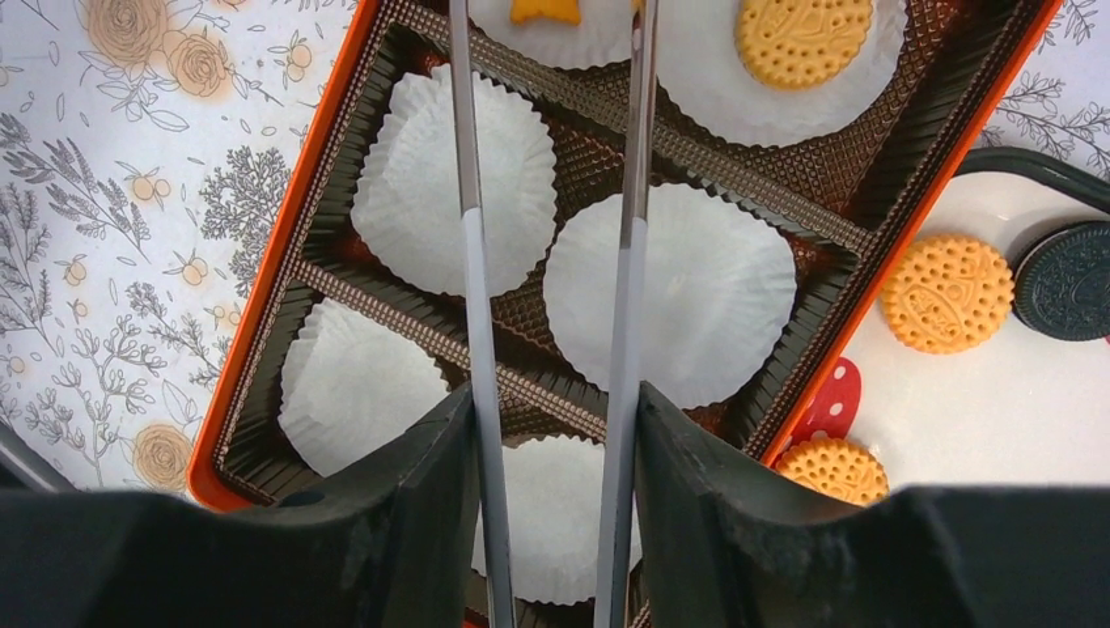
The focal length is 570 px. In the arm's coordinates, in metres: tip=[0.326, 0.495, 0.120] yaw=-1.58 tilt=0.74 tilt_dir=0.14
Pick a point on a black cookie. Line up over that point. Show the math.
Black cookie: pixel (1062, 284)
Spot straight below the gripper: (590, 329)
Gap right in the picture ≈ 0.180 m
Gap up in the picture ≈ 0.021 m
Picture right, in the arm's axes = (cos(yaw), sin(yaw)) = (cos(-1.58), sin(-1.58)) = (-0.009, -1.000)
Picture up, in the arm's axes = (-sin(yaw), cos(yaw)) = (1.000, -0.009)
Move = gap right × picture right + gap up × picture up = 0.180 × (-0.009, -1.000) + 0.021 × (1.000, -0.009) = (0.019, -0.180) m
Goal = tip + move = (0.326, 0.495) + (0.019, -0.180) = (0.345, 0.315) m
Distance to move = √(0.019² + (-0.180)²) = 0.181 m
Lined up before the move (within 0.02 m)? 0.181 ≥ 0.02, so no
